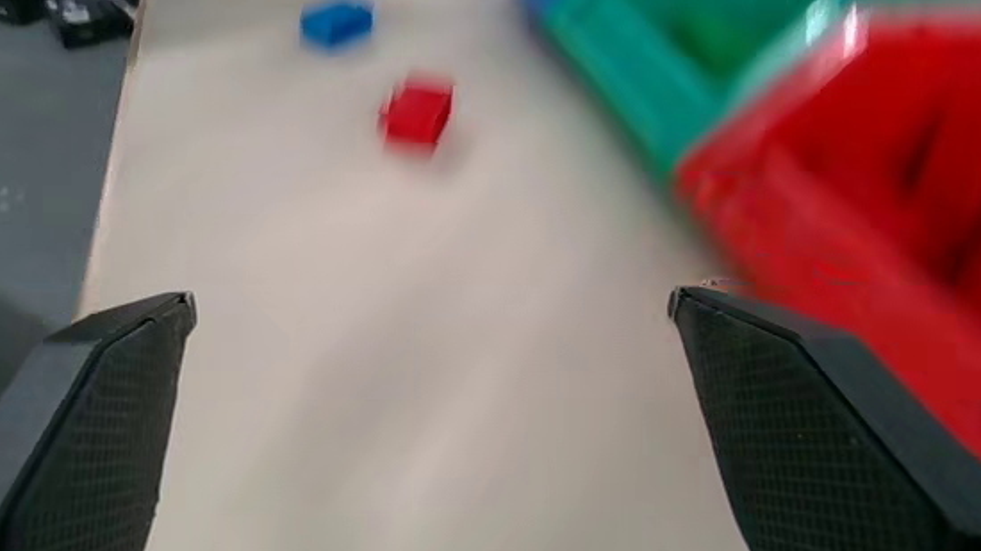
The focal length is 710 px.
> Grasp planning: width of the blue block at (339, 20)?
About 0.9 in across.
